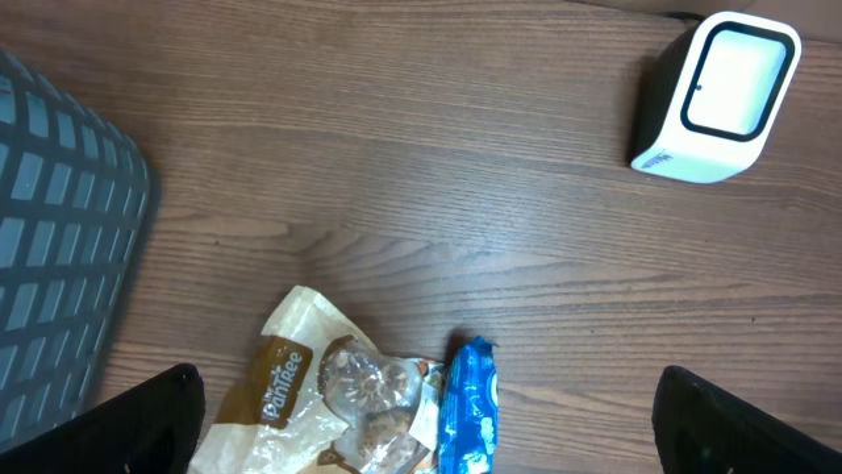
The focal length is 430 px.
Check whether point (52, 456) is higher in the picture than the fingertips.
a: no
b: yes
a
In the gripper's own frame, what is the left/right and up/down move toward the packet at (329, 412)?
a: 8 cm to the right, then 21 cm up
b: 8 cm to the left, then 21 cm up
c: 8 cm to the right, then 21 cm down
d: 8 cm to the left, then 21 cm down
d
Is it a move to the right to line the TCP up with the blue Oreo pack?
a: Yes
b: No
a
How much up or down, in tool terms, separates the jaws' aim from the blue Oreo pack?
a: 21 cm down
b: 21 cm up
a
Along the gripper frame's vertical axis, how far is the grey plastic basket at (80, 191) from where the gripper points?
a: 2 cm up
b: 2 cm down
b
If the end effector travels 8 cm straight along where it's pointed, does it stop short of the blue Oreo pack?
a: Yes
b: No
a
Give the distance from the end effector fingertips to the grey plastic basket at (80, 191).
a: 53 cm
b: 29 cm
b
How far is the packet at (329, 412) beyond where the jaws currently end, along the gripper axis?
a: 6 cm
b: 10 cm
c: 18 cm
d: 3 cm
c
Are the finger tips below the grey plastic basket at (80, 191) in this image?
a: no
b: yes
b
